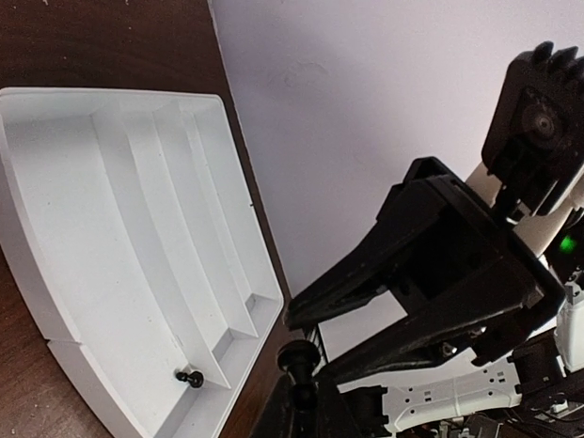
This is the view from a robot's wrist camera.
d(the white compartmented tray at (x=86, y=226), the surface at (x=128, y=286)) = 5.6 cm
farther of the white compartmented tray at (x=86, y=226) and the surface at (x=474, y=82) = the surface at (x=474, y=82)
the surface at (x=536, y=95) distance from lens = 6.7 cm
3D dist the surface at (x=384, y=52) to the surface at (x=536, y=95) = 46.8 cm
the surface at (x=128, y=286) depth value = 21.6 cm
Euclidean the surface at (x=58, y=426)–the surface at (x=507, y=262) = 25.0 cm
3D dist the surface at (x=312, y=106) to the surface at (x=474, y=82) = 28.1 cm
